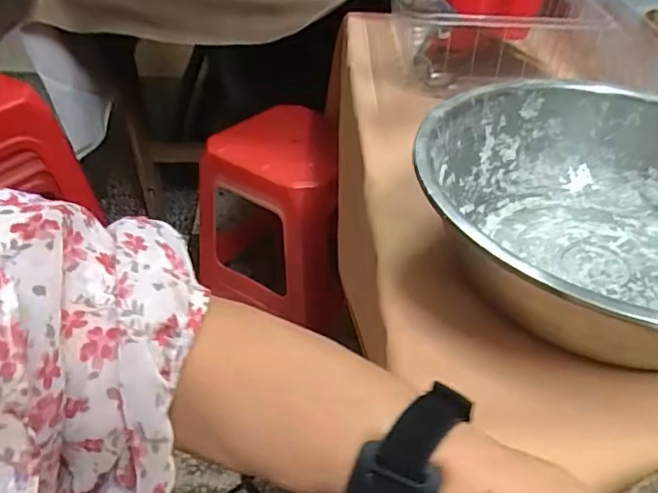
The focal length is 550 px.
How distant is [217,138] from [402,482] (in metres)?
0.990

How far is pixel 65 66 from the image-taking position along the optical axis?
3.731 feet

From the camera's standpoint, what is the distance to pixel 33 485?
186 millimetres

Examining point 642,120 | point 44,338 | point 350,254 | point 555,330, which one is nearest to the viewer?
point 44,338

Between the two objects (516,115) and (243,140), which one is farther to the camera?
(243,140)

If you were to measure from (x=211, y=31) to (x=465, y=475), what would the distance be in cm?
99.3

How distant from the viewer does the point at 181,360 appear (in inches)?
9.61

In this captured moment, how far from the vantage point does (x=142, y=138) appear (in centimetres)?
159.6

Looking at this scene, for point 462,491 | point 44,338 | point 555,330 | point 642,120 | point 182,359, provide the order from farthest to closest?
point 642,120 → point 555,330 → point 182,359 → point 462,491 → point 44,338

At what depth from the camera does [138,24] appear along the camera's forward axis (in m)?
1.071

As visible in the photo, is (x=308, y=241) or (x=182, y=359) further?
(x=308, y=241)

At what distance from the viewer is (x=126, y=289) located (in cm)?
22.8

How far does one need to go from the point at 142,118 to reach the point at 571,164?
128.2 centimetres

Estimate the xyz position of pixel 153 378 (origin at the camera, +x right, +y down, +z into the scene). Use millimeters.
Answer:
(-66, 51, 220)

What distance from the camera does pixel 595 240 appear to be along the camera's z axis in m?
0.502

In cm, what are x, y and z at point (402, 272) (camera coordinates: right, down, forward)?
(6.5, 2.3, 46.4)

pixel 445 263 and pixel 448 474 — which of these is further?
pixel 445 263

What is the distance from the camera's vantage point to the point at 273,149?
1.133 metres

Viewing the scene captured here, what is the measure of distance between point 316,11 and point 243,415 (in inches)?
37.68

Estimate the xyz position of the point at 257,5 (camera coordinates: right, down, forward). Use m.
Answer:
(-0.121, -0.432, 1.036)

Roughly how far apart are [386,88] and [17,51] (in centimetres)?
73.8

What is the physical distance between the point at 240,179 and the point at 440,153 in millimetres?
666

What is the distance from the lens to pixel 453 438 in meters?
0.223
